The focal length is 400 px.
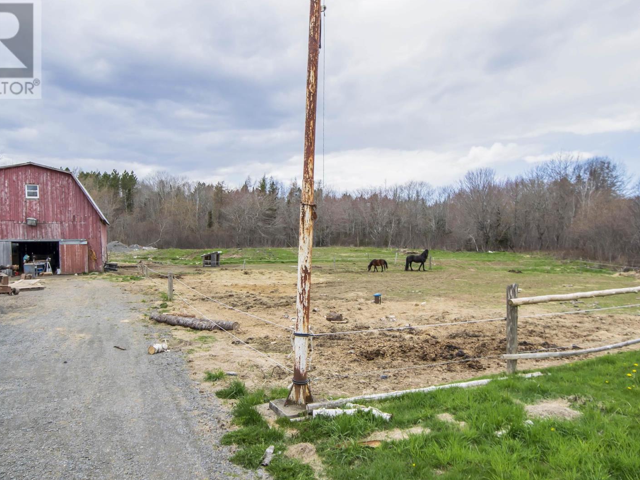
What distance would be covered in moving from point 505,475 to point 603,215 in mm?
42842

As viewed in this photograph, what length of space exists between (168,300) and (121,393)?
28.2 feet

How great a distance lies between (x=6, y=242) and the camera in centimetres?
2371

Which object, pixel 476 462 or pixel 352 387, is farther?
pixel 352 387

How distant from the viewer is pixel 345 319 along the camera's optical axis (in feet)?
37.1

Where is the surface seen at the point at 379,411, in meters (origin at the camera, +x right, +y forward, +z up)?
(0.66, 4.44, -1.91)

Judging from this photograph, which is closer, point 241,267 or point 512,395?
point 512,395

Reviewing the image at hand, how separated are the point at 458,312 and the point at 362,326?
3.65 m

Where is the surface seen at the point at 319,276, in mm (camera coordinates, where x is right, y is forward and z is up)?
(-62, 24372, -2211)

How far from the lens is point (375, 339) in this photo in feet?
29.8

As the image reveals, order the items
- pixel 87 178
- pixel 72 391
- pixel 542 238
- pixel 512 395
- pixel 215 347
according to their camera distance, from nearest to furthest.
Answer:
pixel 512 395
pixel 72 391
pixel 215 347
pixel 542 238
pixel 87 178

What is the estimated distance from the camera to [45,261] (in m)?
24.5

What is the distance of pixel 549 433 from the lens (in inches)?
150

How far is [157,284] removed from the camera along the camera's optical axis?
19.6m

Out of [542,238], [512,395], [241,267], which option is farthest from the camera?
[542,238]

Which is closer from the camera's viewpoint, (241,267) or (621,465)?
(621,465)

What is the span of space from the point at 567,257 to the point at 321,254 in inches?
956

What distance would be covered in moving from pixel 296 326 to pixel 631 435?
3.51 meters

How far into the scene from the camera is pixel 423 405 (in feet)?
15.6

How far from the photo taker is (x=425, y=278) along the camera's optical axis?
23.1m

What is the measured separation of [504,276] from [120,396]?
77.5 ft

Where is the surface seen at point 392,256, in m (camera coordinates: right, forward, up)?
(8.10, 44.61, -1.83)

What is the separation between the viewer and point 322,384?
621 centimetres
